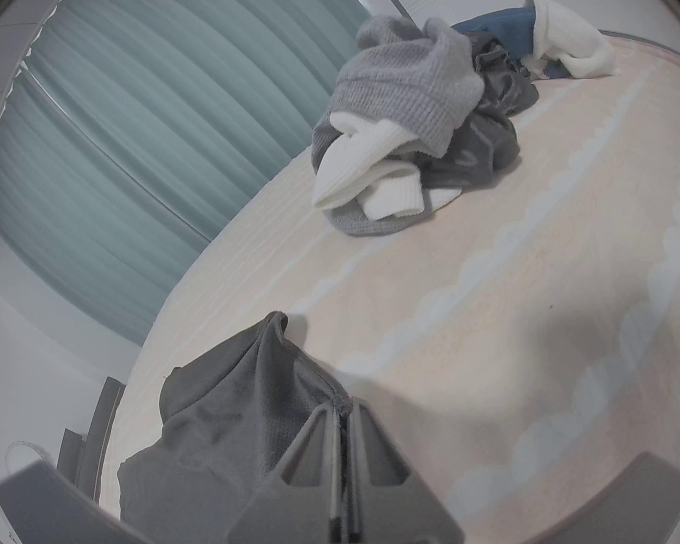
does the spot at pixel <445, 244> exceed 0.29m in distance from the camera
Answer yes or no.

no

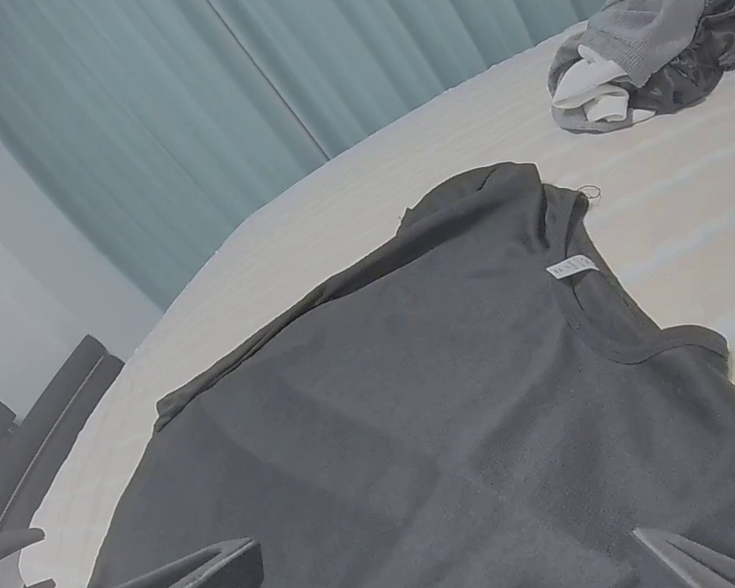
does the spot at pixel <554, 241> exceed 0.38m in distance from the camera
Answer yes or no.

no

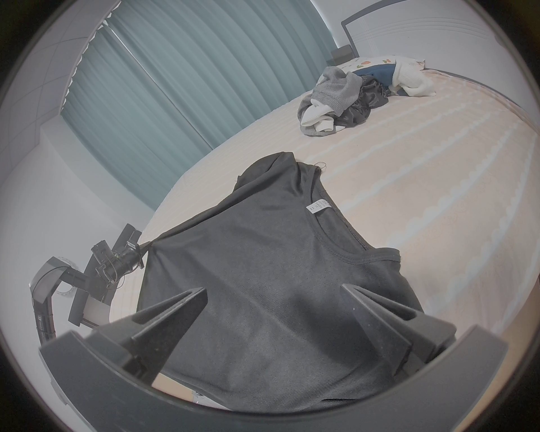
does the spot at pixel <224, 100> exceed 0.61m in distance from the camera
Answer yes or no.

yes

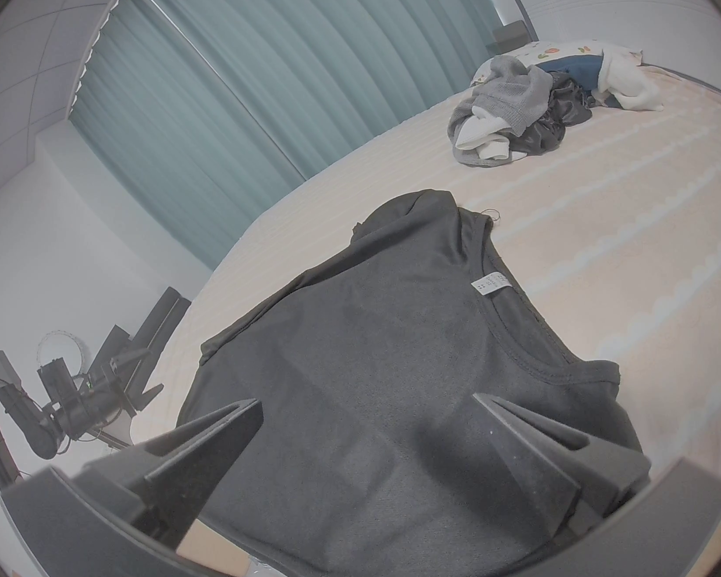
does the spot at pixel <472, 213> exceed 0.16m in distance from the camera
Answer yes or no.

yes

